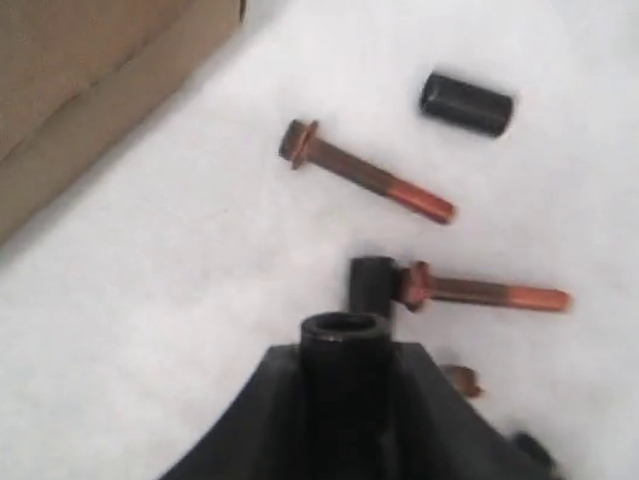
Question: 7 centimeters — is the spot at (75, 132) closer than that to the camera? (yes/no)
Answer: no

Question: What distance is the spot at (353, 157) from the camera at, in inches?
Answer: Approximately 7.7 inches.

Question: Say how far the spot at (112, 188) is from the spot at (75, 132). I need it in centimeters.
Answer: Approximately 3.0 centimeters.

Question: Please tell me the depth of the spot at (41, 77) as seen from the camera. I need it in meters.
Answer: I'd estimate 0.184 meters.

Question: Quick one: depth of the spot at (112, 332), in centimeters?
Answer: 19.5 centimeters, roughly.

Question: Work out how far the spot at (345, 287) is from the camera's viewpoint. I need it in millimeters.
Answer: 205 millimeters, roughly.

